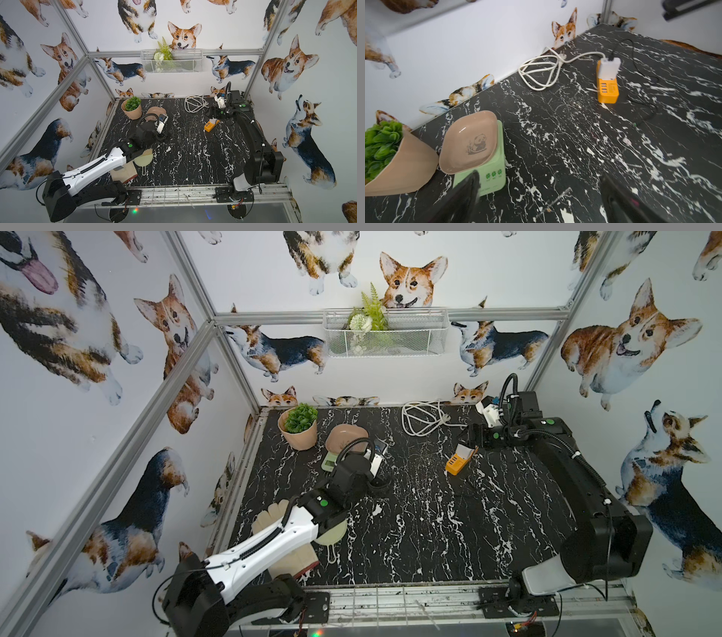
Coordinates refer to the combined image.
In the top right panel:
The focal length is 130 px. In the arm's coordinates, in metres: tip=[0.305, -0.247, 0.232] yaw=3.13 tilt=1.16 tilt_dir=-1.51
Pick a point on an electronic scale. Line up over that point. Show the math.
Electronic scale: pixel (492, 179)
Spot straight below the gripper: (555, 203)
Error right in the picture ≈ -0.145 m
Error up in the picture ≈ 0.043 m
Picture right, in the arm's axes = (cos(yaw), sin(yaw)) = (cos(3.13), sin(3.13)) = (-1.000, 0.012)
Picture up, in the arm's axes = (-sin(yaw), cos(yaw)) = (-0.012, -1.000)
Move = error right * picture right + error up * picture up = -0.145 * (-1.000, 0.012) + 0.043 * (-0.012, -1.000) = (0.144, -0.045) m
New position = tip + move = (0.305, -0.247) + (0.144, -0.045) = (0.449, -0.292) m
Length of the move = sqrt(0.144^2 + (-0.045)^2) = 0.151 m
Lined up before the move (within 0.02 m)? 0.151 >= 0.02, so no
